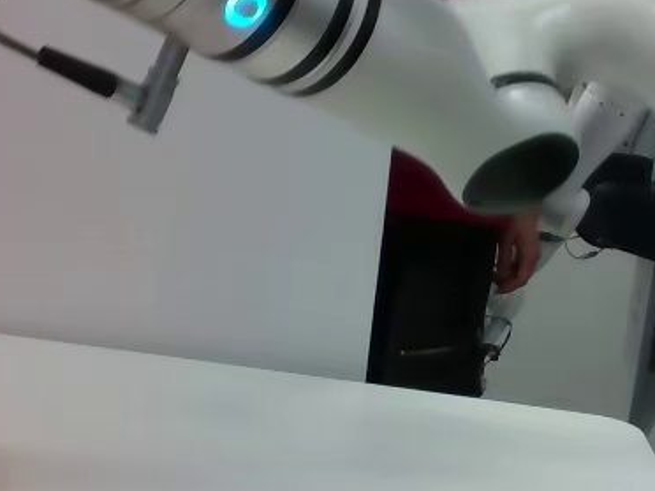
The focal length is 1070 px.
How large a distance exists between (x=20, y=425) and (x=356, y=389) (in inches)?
9.52

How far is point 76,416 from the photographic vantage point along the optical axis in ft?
2.066

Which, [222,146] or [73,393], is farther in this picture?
[222,146]

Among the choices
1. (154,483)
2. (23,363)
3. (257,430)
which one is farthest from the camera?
(23,363)

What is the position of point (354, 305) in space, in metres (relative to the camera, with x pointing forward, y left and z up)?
(0.787, -0.020, -0.044)

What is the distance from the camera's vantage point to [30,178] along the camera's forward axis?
0.800 m

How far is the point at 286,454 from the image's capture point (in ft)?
1.971

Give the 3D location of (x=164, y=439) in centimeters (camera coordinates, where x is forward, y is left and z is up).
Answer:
(60.6, 9.3, -11.0)

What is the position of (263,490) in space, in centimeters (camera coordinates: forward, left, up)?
(54.3, 3.3, -12.5)

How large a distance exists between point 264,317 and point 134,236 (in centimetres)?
11.3

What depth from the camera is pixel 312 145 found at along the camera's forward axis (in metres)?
0.777

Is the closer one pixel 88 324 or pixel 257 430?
pixel 257 430

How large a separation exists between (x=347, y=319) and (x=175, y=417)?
18.6 centimetres

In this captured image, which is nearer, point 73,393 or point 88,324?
point 73,393

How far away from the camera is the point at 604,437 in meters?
0.700

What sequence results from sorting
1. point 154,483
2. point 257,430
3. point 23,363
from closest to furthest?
1. point 154,483
2. point 257,430
3. point 23,363

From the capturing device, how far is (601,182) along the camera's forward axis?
1.863 meters

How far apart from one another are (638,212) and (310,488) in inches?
56.24

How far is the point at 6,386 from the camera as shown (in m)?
0.676

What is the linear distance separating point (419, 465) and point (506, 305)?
4.041ft

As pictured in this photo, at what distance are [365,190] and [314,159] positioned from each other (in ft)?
0.142

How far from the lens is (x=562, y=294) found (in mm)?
2392

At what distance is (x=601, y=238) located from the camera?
1.875 meters
